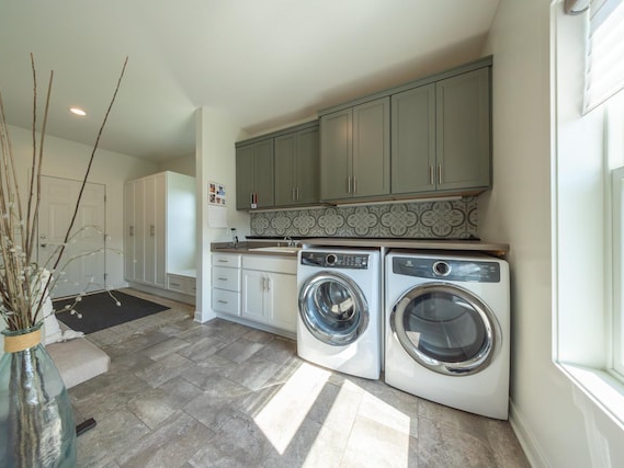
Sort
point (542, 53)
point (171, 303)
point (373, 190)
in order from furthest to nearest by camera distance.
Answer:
point (171, 303) > point (373, 190) > point (542, 53)

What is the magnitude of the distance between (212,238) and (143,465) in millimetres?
1920

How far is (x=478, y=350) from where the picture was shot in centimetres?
130

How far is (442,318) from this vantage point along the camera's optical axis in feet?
4.60

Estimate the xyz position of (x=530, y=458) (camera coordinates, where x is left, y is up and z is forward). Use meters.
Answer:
(-0.96, -0.99, 1.07)

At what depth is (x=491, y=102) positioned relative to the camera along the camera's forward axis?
1.71m

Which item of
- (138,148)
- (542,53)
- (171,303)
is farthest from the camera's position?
(138,148)

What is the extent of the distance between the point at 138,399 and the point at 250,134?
9.61 ft

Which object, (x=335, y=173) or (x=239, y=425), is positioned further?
(x=335, y=173)

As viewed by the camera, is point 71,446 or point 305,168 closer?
point 71,446

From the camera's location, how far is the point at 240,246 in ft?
9.52

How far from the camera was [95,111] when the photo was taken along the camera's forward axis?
8.32 feet

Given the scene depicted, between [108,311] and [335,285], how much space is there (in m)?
2.81

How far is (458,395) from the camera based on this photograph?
133 centimetres

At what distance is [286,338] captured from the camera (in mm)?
2142

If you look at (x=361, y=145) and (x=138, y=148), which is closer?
(x=361, y=145)

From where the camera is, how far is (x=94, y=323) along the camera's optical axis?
7.79 feet

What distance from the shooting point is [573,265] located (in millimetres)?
939

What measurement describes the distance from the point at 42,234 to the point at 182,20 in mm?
3564

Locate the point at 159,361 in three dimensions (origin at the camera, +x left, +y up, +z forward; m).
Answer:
(1.15, -0.95, 1.71)

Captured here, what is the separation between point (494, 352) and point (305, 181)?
6.64 feet

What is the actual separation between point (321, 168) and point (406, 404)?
1916 millimetres

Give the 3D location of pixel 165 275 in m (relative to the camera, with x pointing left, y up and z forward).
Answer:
(2.09, -0.59, 3.25)
